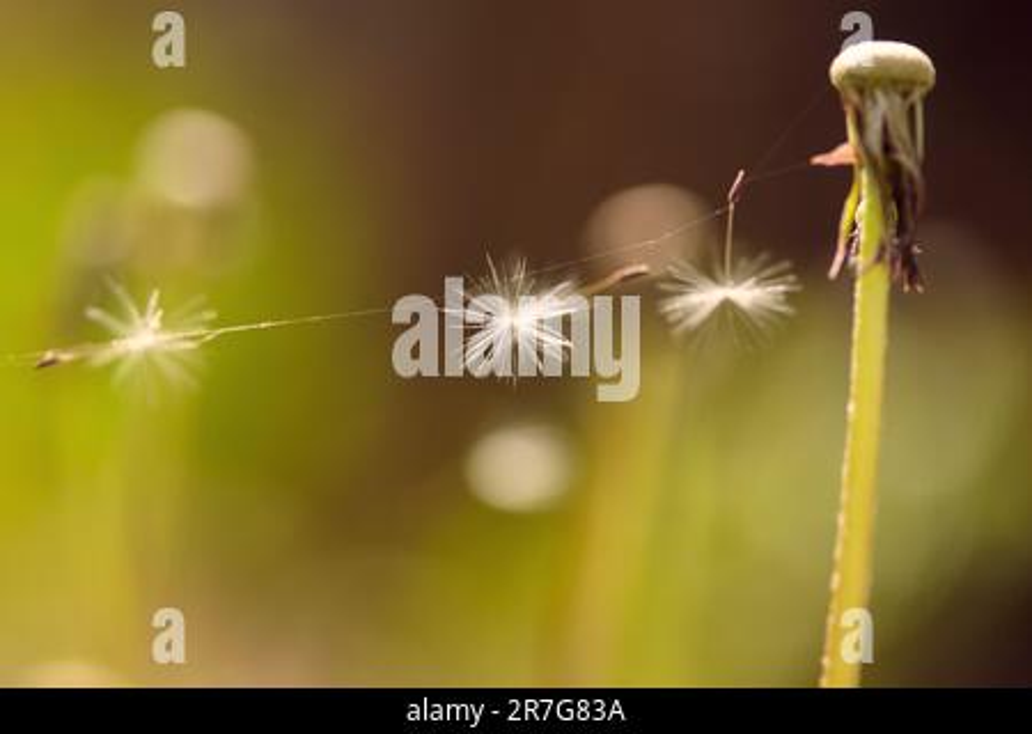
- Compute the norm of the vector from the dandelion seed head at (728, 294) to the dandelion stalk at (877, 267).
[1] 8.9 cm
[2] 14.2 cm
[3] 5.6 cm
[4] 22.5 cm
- [3]
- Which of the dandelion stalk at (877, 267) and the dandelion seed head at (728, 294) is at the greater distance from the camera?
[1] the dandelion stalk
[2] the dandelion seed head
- [2]
